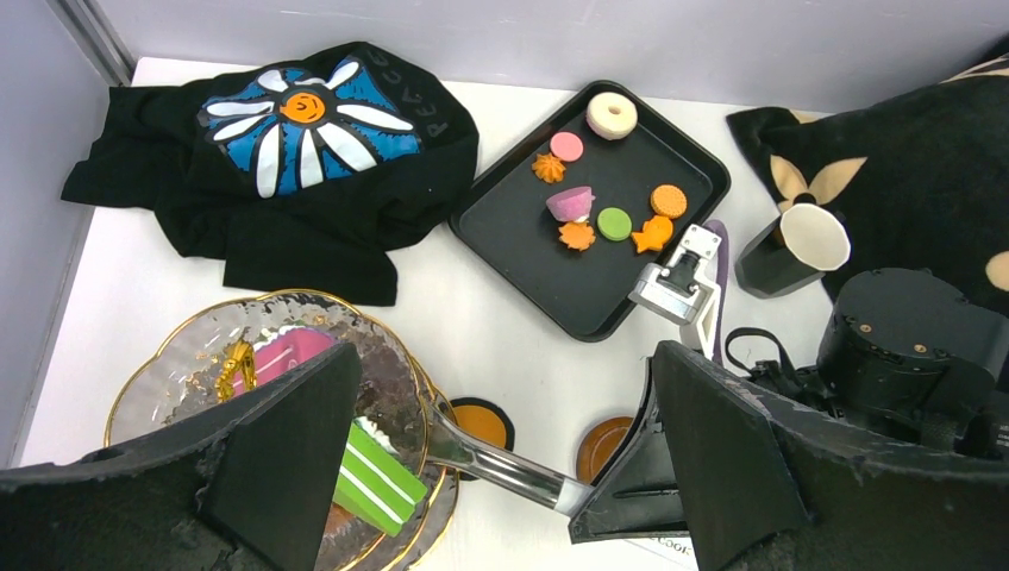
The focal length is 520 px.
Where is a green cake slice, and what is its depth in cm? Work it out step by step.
Position in the image: (380, 493)
Endpoints: (350, 512), (392, 456)
Size in the image = √((392 − 350)² + (512 − 456)²) = 70 px
Actual size ≈ 3.4 cm
Depth = focal length × actual size / size in the image = 520 × 3.4 / 70 = 25.3 cm
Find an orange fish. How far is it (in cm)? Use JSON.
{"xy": [653, 237], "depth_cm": 64.4}
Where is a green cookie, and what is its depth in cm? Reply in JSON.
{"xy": [614, 226], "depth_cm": 64.4}
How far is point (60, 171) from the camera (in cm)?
54.0
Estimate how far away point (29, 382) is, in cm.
50.0
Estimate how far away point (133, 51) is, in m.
0.617
